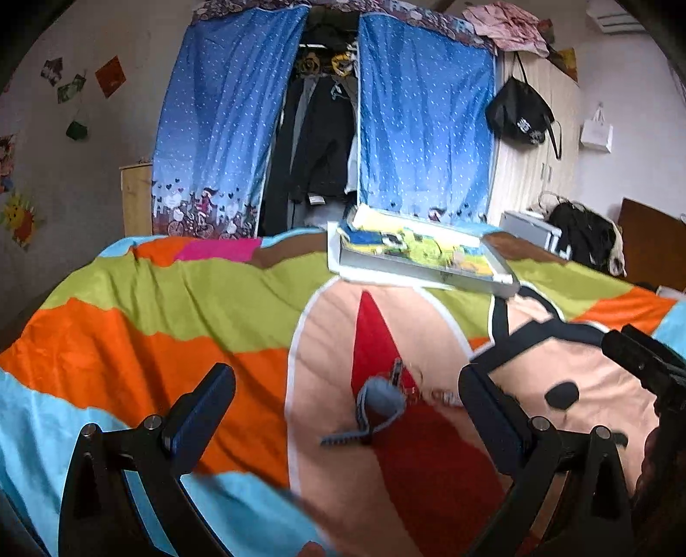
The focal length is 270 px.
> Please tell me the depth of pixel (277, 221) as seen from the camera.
I'd say 1153 mm.
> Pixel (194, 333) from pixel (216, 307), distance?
It comes to 68 mm.
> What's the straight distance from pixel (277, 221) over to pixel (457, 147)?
Just about 884 mm.
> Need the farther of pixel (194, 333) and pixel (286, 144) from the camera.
Pixel (286, 144) is the farther one.
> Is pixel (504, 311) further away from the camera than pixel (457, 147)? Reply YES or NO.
NO
